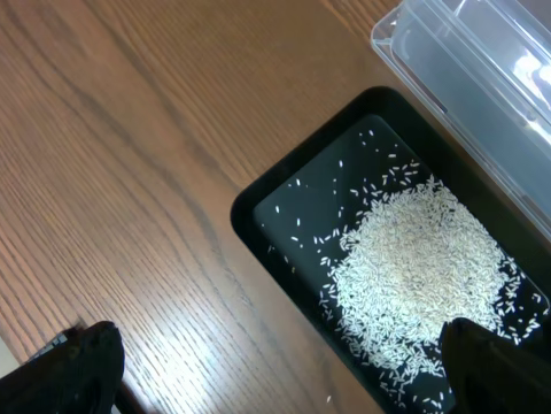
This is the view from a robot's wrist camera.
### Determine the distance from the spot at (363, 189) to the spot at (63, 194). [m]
It comes to 0.288 m.

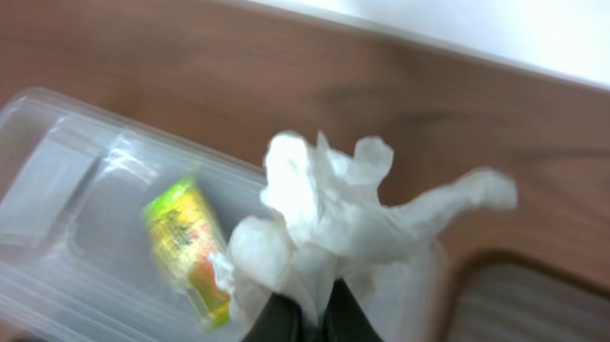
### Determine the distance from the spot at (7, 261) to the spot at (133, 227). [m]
It comes to 0.127 m.

